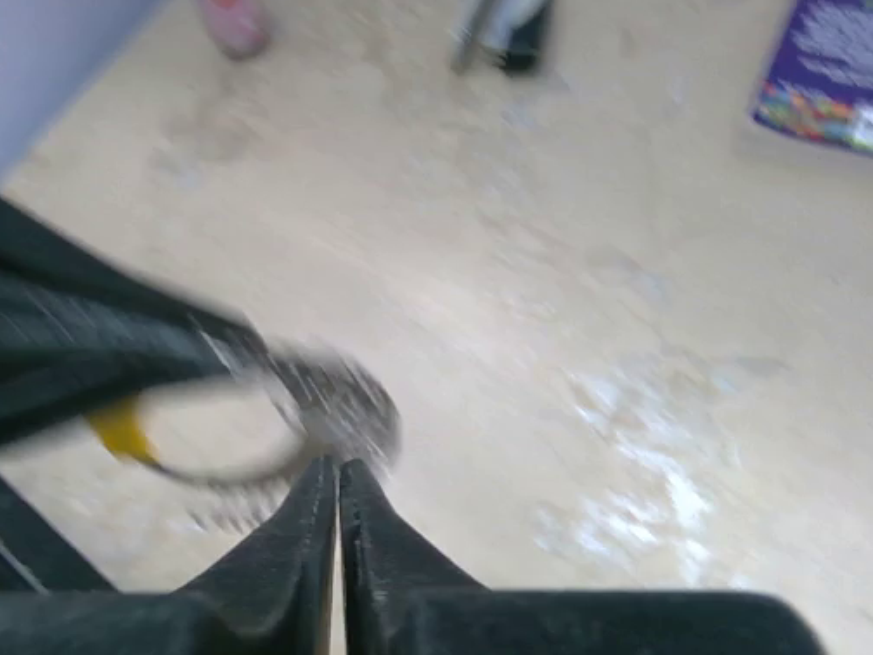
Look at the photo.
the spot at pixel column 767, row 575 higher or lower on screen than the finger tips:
lower
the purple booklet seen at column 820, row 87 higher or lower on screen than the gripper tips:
higher
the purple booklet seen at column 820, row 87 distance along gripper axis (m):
0.33
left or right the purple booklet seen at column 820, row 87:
right
